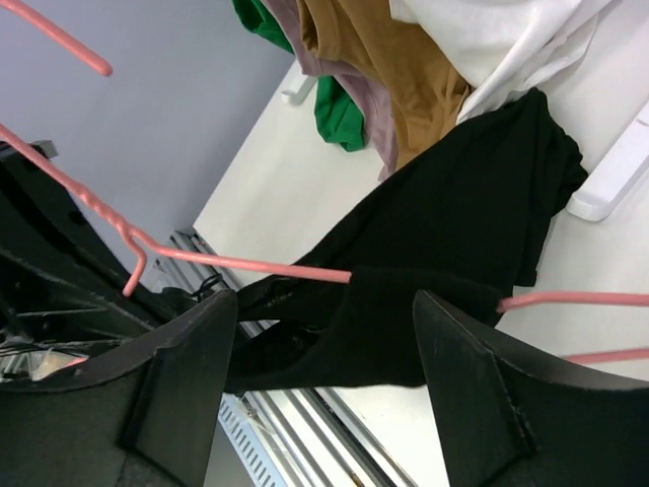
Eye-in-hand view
Which is more near to the fingers, the fabric at (472, 238) or the tan cloth at (357, 32)? -> The fabric sits closer.
How far is the white garment at (505, 46) from my fingertips? No need to be exact. -> roughly 37 centimetres
